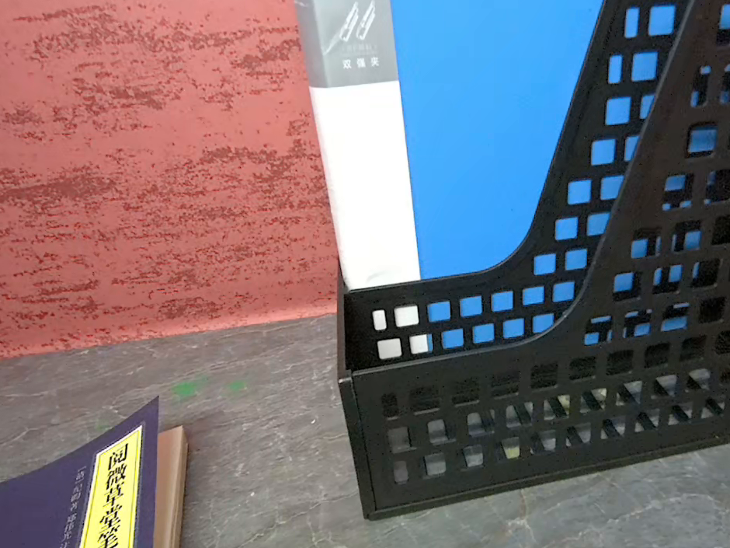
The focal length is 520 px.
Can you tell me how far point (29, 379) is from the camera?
0.483m

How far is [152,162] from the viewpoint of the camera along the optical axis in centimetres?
47.1

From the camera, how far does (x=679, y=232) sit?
231mm

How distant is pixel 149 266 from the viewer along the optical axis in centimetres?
50.8

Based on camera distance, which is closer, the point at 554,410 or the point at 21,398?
the point at 554,410

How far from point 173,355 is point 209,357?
36 mm

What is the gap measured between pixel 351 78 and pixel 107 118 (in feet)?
0.858

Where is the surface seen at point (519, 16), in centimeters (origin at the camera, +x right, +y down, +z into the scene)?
(8.0, -12.1, 26.7)

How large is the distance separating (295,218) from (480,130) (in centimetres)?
23.7

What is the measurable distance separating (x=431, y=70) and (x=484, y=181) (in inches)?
2.45

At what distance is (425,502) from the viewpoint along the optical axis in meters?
0.277

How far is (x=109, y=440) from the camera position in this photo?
0.344 meters

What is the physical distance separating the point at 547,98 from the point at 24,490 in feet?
1.201

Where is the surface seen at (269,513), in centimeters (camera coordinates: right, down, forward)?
(-5.1, 12.7, 30.2)

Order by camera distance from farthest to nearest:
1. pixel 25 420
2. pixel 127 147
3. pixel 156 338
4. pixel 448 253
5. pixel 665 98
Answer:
pixel 156 338, pixel 127 147, pixel 25 420, pixel 448 253, pixel 665 98

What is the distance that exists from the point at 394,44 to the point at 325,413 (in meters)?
0.227

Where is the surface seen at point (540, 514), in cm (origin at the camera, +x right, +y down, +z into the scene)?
(9.6, 12.1, 26.2)

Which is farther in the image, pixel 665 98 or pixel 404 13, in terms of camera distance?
pixel 404 13

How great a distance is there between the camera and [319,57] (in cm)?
27.5

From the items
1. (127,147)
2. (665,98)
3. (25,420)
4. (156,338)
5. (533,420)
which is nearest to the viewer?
(665,98)

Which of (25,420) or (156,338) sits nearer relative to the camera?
(25,420)

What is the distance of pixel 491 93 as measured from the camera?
0.280 metres

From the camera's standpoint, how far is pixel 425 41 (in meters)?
0.271
